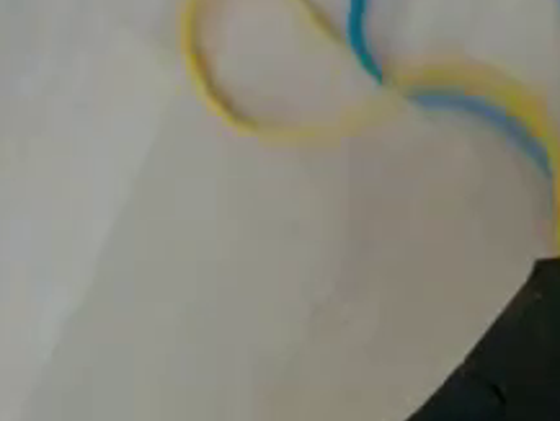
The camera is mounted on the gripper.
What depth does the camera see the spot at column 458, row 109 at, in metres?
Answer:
0.161
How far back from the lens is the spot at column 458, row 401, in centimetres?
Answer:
6.8
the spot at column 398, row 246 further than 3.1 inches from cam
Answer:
Yes.
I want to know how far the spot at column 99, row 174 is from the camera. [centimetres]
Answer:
18.7
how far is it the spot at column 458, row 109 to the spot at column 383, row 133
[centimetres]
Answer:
1.6
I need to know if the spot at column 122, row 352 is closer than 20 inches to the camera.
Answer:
Yes.
